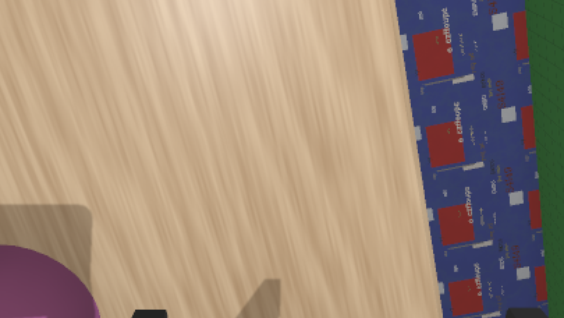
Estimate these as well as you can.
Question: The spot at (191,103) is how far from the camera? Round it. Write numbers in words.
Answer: twenty-one centimetres

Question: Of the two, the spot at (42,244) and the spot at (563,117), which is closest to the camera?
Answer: the spot at (42,244)

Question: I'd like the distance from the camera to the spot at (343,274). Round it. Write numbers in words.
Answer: twenty-three centimetres

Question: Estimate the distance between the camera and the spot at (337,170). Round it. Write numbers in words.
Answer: twenty-two centimetres

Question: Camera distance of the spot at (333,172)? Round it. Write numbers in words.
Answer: twenty-two centimetres

